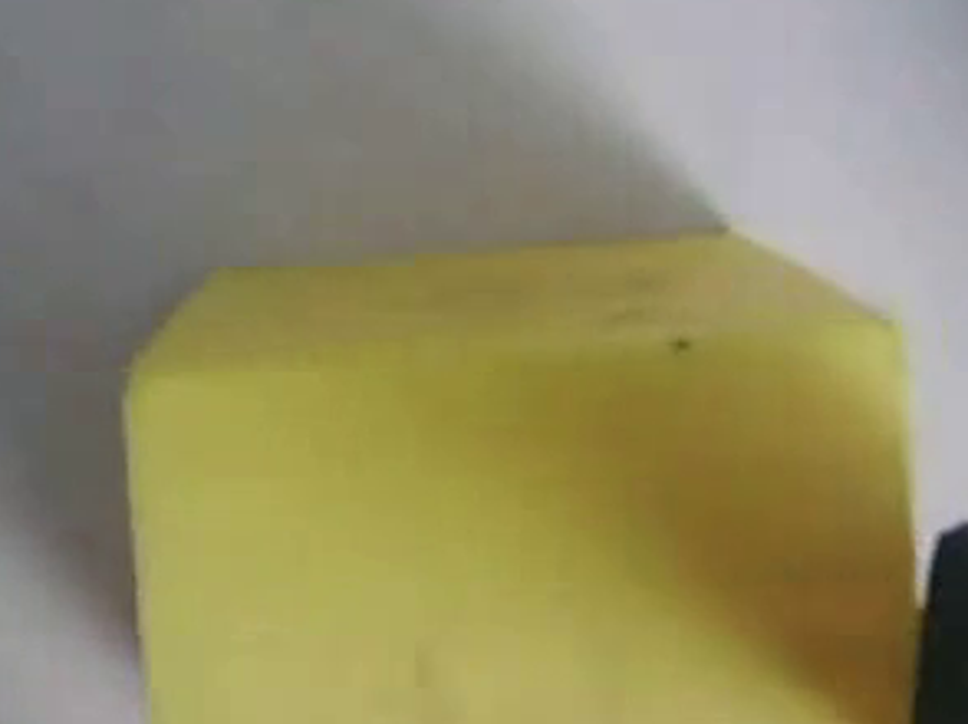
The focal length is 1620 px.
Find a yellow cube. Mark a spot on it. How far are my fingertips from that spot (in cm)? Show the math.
Where the fingertips would meet: pixel (430, 660), depth ≈ 12.0 cm
Yellow cube: pixel (528, 538), depth ≈ 12.0 cm
Ahead = object depth − fingertip depth = 12.0 − 12.0 = 0.0 cm
Right of the fingertips ≈ 0.7 cm
Down from the fingertips ≈ -0.9 cm
Total distance = √(ahead² + right² + down²) = √(0.0² + 0.7² + (-0.9)²) = 1.1 cm
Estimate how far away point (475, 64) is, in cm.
17.7
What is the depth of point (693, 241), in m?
0.173
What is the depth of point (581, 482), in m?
0.120
